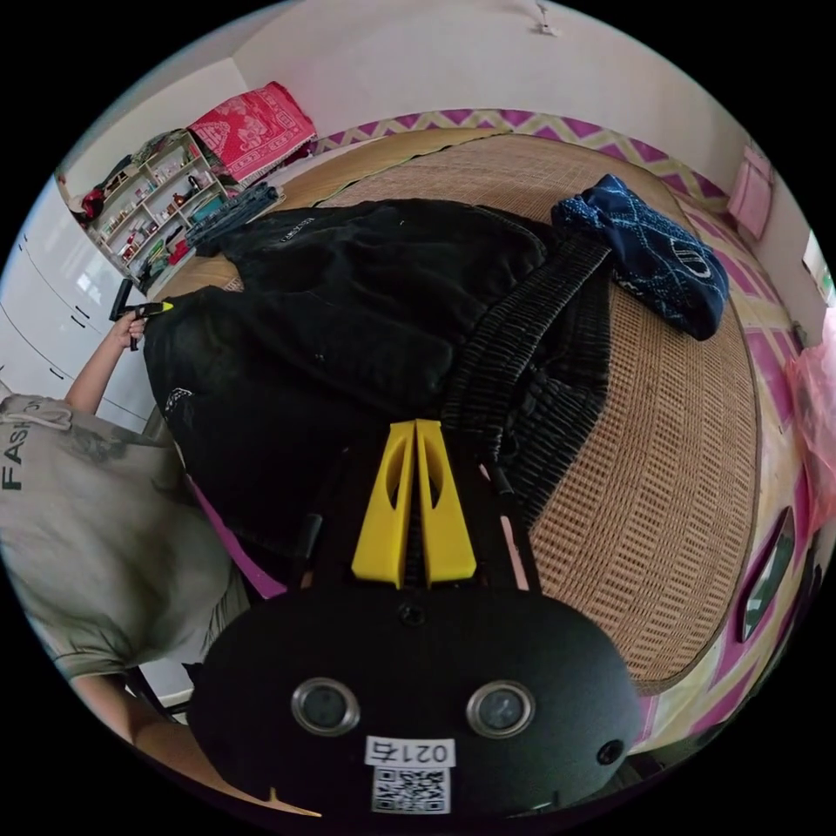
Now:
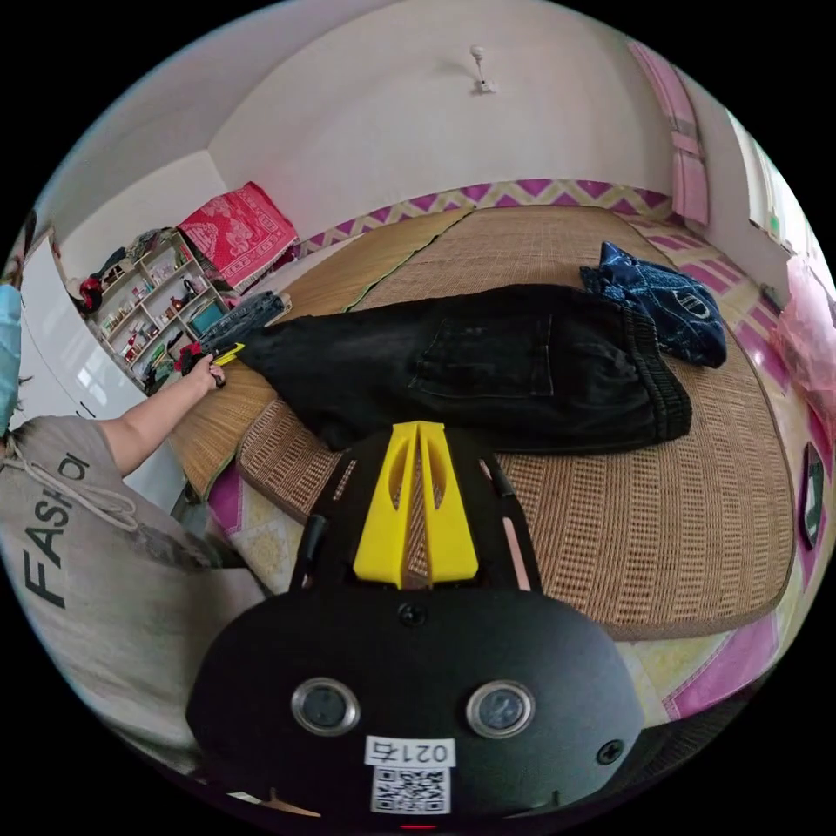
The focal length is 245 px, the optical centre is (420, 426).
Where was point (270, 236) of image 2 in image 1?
[285, 132]
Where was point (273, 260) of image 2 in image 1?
[286, 156]
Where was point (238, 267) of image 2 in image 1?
[246, 162]
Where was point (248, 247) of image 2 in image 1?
[260, 143]
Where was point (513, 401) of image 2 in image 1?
[389, 294]
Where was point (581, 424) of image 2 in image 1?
[448, 329]
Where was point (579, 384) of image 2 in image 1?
[470, 286]
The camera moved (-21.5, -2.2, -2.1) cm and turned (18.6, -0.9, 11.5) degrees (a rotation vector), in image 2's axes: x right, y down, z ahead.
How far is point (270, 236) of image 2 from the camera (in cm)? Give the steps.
In image 1: (285, 132)
Lens distortion: too large to triangulate
Depth by eye ≈ 250.1 cm
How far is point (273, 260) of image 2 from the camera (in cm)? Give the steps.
In image 1: (286, 156)
Lens distortion: too large to triangulate
Depth by eye ≈ 270.7 cm
